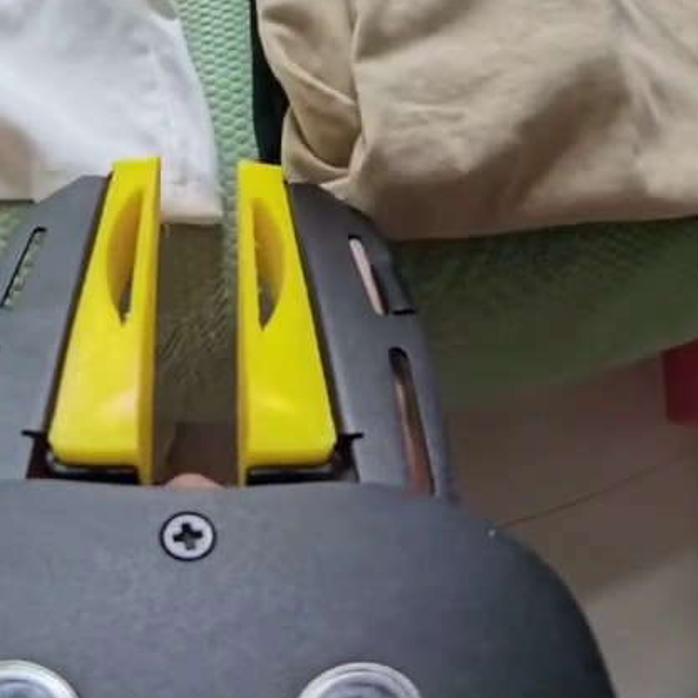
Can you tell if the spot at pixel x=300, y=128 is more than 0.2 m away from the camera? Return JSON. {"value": false}
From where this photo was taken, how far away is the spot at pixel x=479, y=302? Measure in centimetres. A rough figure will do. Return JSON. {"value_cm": 24}
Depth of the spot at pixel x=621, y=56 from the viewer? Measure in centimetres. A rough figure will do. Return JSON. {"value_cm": 14}
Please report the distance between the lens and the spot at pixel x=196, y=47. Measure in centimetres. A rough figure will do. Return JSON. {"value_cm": 20}
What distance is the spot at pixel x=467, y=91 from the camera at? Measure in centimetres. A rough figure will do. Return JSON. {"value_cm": 13}
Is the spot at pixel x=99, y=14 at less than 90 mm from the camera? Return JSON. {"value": false}
